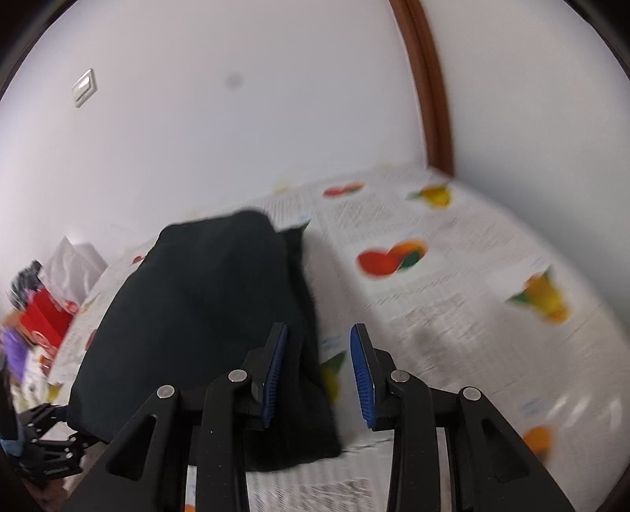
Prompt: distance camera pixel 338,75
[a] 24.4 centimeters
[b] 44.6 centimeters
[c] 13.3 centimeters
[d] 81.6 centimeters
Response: [b]

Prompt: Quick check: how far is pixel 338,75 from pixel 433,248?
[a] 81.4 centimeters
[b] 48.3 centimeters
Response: [b]

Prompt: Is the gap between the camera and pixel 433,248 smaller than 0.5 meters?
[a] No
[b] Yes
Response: [b]

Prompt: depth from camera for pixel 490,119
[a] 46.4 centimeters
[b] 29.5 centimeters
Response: [b]

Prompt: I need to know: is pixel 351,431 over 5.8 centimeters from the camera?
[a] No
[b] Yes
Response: [b]

